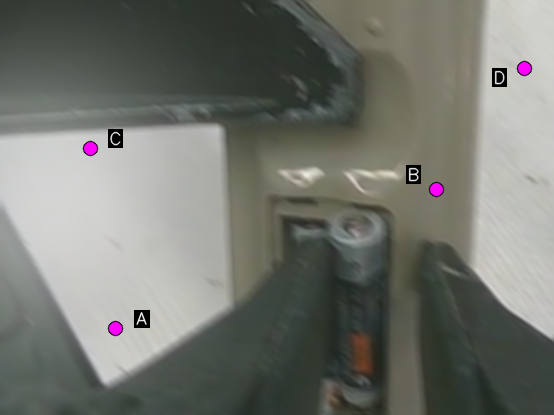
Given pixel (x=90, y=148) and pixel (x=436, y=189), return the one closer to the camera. Pixel (x=436, y=189).
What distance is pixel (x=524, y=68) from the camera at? 14.8 in.
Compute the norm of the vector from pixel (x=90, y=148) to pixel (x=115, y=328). 3.5 in.
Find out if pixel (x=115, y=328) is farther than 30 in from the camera No.
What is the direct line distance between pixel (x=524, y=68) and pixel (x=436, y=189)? 10.3 in.
